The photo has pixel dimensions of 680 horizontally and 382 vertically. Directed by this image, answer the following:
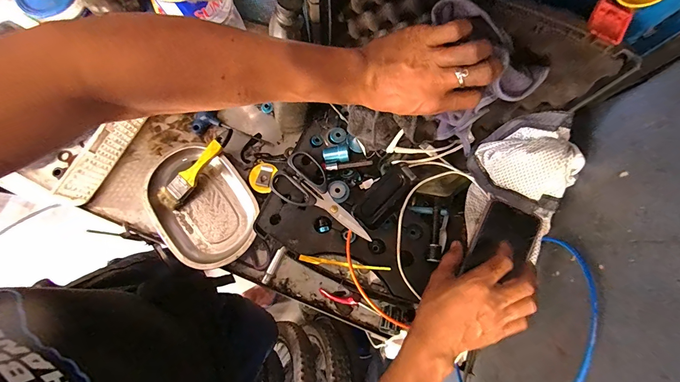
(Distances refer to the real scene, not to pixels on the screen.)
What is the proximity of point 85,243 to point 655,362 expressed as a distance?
67.02 inches

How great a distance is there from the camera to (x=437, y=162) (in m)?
0.490

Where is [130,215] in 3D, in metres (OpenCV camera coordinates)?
(-0.364, 0.042, 0.557)

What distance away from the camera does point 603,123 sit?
0.416 m

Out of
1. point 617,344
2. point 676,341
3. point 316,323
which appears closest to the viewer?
point 676,341

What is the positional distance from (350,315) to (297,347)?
0.514 metres

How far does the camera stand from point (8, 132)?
196 millimetres

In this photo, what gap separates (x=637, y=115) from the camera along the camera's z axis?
365 mm

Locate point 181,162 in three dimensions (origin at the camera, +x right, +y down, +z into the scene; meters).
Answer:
(-0.276, -0.049, 0.557)

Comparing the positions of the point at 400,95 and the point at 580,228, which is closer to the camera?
the point at 400,95

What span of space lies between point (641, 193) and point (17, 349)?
0.545 meters

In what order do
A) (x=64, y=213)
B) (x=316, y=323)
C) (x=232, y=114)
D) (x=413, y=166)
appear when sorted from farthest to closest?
(x=64, y=213)
(x=316, y=323)
(x=232, y=114)
(x=413, y=166)

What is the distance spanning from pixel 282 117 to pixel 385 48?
246 mm

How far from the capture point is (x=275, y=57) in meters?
0.284

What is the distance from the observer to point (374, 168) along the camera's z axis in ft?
1.694

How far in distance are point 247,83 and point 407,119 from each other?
0.779 ft

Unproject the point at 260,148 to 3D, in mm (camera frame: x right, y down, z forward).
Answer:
(-147, -79, 590)

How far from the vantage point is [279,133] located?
59.1cm

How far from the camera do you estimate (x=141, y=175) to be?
1.884 feet

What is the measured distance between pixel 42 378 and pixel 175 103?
0.704 feet

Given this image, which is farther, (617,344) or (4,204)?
(4,204)

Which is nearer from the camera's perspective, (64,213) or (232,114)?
(232,114)

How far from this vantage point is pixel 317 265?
18.87 inches
